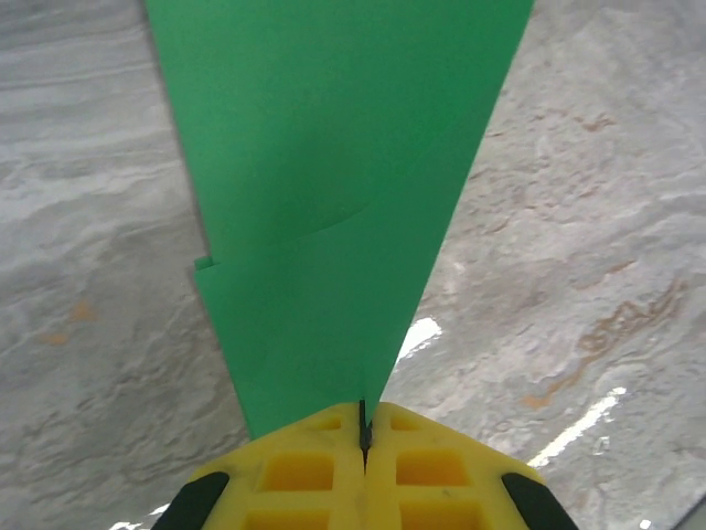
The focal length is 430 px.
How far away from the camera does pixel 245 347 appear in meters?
0.103

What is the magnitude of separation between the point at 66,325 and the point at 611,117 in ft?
0.534

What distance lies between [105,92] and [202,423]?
0.252 ft

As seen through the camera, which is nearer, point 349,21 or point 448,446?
point 448,446

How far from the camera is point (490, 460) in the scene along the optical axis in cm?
6.6

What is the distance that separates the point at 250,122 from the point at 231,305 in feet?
0.139

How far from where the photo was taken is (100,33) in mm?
90

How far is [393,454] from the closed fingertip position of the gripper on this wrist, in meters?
0.026

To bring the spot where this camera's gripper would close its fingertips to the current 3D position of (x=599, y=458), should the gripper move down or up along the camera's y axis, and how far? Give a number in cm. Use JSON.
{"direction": "down", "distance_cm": 3.1}

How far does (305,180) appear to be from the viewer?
0.104 m

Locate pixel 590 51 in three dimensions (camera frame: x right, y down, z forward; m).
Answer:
(0.072, -0.067, 0.133)

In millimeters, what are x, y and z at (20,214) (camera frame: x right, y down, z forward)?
(-69, -10, 87)

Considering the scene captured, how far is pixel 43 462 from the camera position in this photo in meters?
0.091

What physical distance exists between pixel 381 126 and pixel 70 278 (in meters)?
0.080

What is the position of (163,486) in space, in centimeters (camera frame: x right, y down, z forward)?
(-4.5, 5.1, 10.0)

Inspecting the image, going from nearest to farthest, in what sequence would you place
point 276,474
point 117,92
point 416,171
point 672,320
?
point 276,474 < point 117,92 < point 416,171 < point 672,320

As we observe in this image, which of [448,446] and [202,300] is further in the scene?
[202,300]

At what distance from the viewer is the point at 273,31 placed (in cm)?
9.8

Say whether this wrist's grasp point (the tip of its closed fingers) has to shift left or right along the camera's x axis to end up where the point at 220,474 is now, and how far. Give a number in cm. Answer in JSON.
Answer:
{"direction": "left", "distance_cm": 2.1}

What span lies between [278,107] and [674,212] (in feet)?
0.460

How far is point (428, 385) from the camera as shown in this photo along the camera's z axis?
12.2 cm

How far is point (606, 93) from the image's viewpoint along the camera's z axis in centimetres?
13.7

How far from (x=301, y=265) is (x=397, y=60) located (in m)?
0.059

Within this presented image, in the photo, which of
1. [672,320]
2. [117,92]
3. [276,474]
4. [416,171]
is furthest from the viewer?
[672,320]

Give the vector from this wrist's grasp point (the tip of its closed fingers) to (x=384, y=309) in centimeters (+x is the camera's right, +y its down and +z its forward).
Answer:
(0.6, -2.3, 2.3)

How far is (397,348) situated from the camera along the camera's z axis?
11.8 centimetres

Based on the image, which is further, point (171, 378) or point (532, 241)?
point (532, 241)
